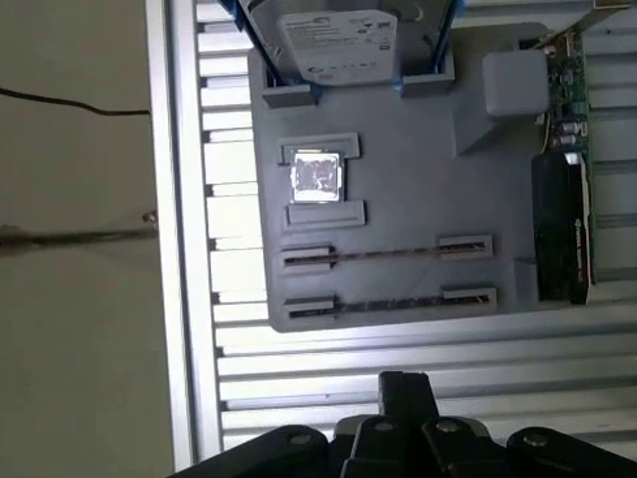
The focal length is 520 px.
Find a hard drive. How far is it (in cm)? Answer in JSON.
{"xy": [335, 16], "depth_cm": 25.0}
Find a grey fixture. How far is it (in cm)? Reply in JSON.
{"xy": [394, 212], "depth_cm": 36.5}
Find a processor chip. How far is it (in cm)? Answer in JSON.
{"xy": [315, 177], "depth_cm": 35.5}
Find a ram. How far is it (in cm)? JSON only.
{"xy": [386, 253], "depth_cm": 36.6}
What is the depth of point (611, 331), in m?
0.374
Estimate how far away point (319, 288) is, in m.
0.367
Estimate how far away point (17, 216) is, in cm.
118.1
